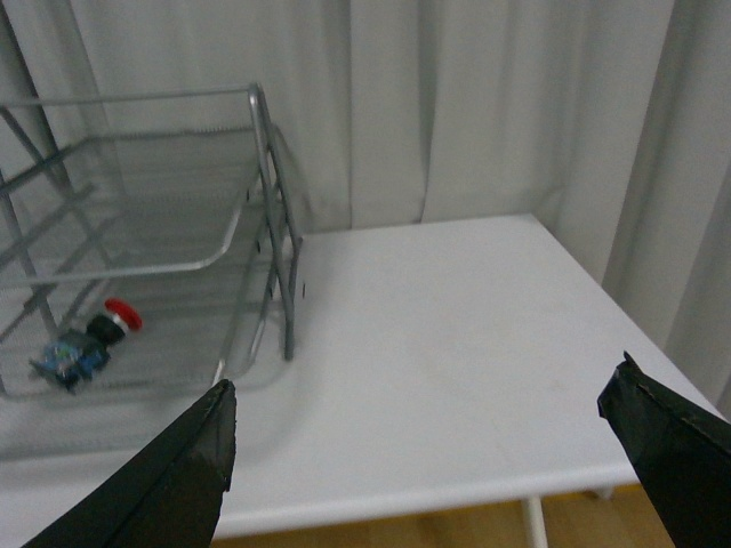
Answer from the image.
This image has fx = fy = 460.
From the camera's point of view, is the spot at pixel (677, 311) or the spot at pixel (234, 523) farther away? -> Checking the spot at pixel (234, 523) against the spot at pixel (677, 311), the farther from the camera turns out to be the spot at pixel (677, 311).
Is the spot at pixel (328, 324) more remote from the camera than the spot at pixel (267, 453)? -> Yes.
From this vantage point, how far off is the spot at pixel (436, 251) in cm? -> The estimated depth of the spot at pixel (436, 251) from the camera is 69.2 centimeters.
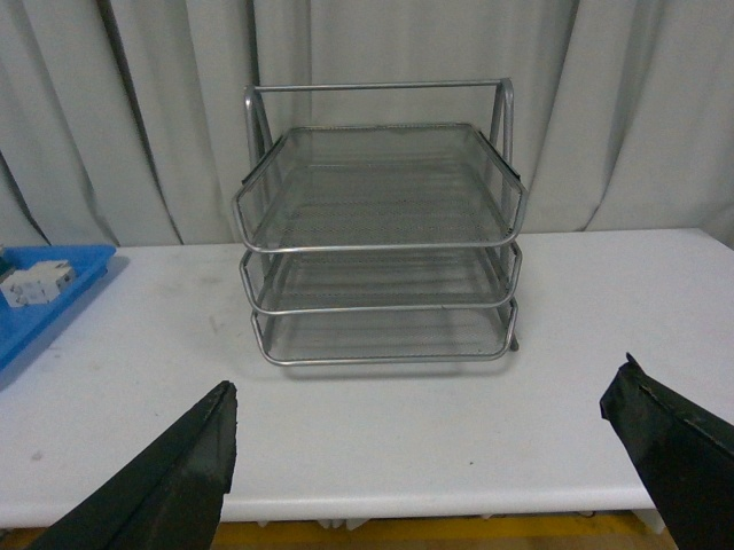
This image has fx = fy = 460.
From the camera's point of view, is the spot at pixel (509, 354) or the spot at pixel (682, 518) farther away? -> Checking the spot at pixel (682, 518) against the spot at pixel (509, 354), the farther from the camera turns out to be the spot at pixel (509, 354).
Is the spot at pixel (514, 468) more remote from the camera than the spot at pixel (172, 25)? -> No.
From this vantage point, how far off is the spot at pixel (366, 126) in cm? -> The estimated depth of the spot at pixel (366, 126) from the camera is 66.2 centimeters.
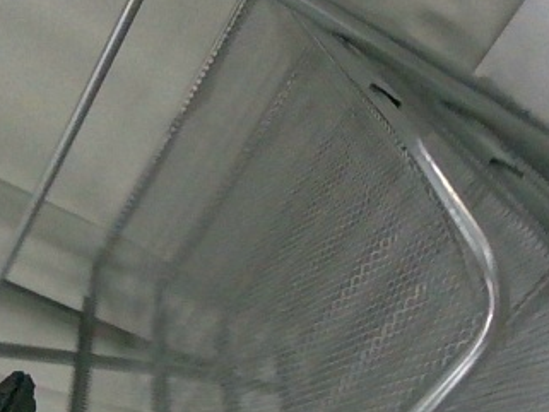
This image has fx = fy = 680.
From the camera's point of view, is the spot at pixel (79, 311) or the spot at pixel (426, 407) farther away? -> Checking the spot at pixel (426, 407) against the spot at pixel (79, 311), the farther from the camera turns out to be the spot at pixel (79, 311).
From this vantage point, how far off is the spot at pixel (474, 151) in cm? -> The estimated depth of the spot at pixel (474, 151) from the camera is 25.9 centimeters.
